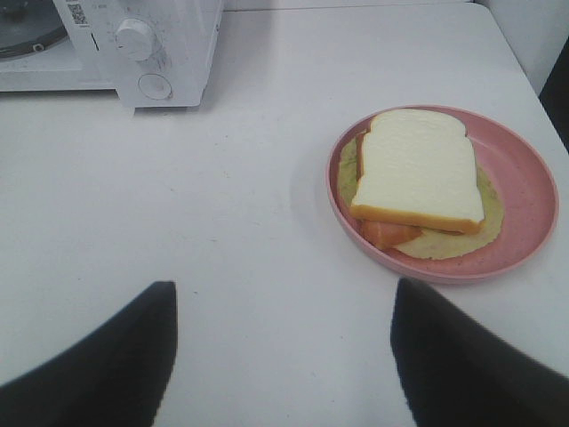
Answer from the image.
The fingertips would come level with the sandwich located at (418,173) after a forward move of 0.272 meters.
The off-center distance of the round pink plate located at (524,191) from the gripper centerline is 0.235 meters to the right.
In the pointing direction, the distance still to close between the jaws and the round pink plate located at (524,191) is 0.297 meters.
